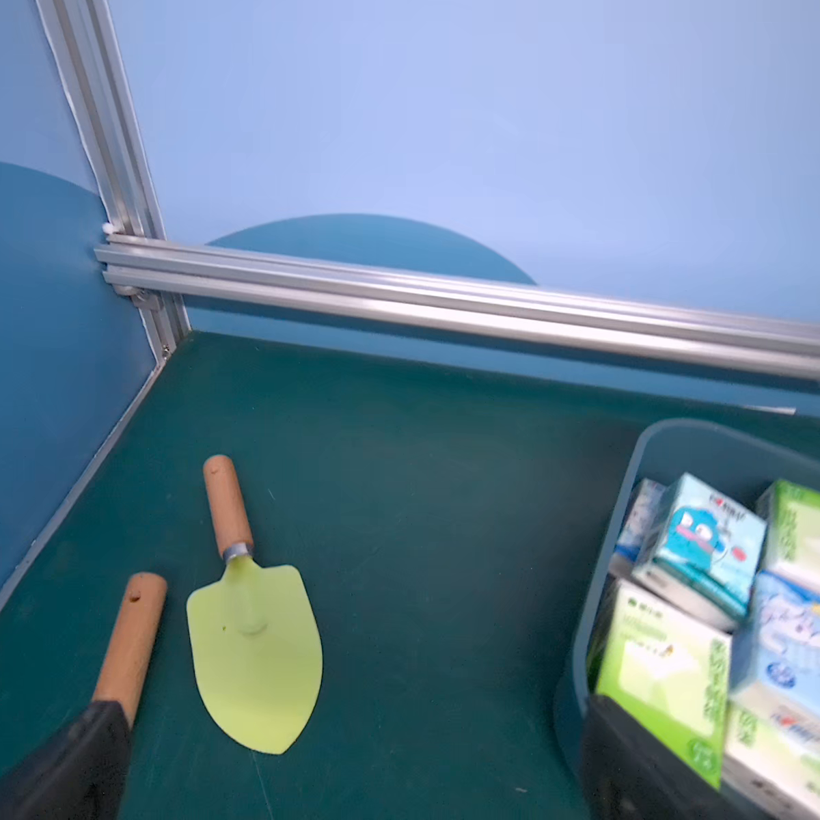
<question>Side of the shovel at pixel (255, 641) with respect to the end effector: left or right? Return JSON.</question>
<answer>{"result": "left"}</answer>
<question>How far forward must the end effector still travel before its fingertips draw even with the shovel at pixel (255, 641) in inches? Return JSON.</question>
<answer>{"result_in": 4.8}</answer>
